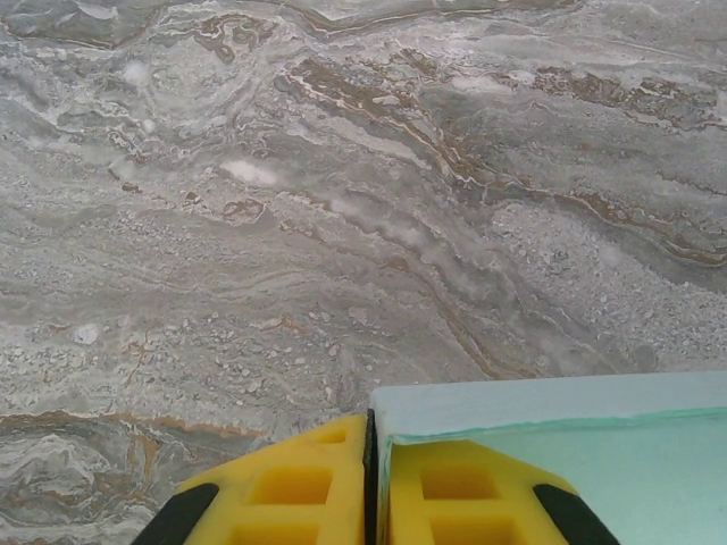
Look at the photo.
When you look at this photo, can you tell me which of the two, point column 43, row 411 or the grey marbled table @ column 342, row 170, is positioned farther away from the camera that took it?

grey marbled table @ column 342, row 170

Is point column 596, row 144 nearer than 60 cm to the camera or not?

Yes

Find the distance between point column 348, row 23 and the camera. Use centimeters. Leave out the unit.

30.9

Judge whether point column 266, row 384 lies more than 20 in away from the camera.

No

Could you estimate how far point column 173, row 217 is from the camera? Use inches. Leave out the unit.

9.2

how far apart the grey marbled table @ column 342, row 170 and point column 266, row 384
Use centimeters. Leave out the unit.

12.4

